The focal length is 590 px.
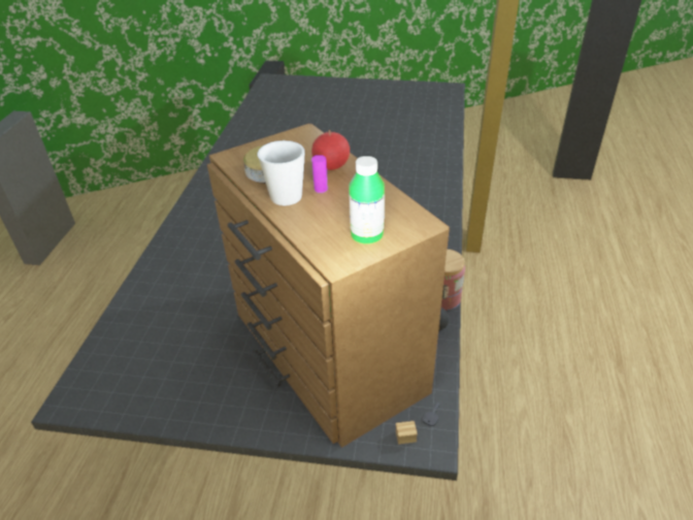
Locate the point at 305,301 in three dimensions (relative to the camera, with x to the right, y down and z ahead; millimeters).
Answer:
(-67, 69, 972)

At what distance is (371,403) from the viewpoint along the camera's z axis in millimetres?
1118

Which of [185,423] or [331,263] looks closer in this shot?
[331,263]

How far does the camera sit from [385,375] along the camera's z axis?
1.089 meters

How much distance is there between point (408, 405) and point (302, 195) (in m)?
0.489

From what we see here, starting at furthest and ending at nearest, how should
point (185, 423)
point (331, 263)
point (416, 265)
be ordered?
point (185, 423) → point (416, 265) → point (331, 263)

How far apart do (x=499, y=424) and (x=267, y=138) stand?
1.566m

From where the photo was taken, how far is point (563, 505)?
2007 mm

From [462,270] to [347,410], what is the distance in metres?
0.461

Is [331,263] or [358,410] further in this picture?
[358,410]

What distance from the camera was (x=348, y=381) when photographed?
103.0 centimetres

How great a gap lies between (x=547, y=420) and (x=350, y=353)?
156.2 cm

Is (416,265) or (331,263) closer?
(331,263)

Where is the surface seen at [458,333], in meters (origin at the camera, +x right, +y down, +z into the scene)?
(0.259, 0.170, 1.360)

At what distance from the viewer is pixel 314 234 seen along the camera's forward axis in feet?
3.131

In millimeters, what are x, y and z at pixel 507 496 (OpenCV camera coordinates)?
(560, 821, 2037)

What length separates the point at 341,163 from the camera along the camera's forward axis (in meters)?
1.078

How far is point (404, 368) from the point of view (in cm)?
111.7

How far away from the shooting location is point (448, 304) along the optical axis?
55.07 inches

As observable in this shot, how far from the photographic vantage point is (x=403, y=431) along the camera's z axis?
113.5 cm

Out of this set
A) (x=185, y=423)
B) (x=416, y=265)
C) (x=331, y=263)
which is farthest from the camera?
(x=185, y=423)

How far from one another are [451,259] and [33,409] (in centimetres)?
189.8

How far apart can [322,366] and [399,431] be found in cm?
23.8
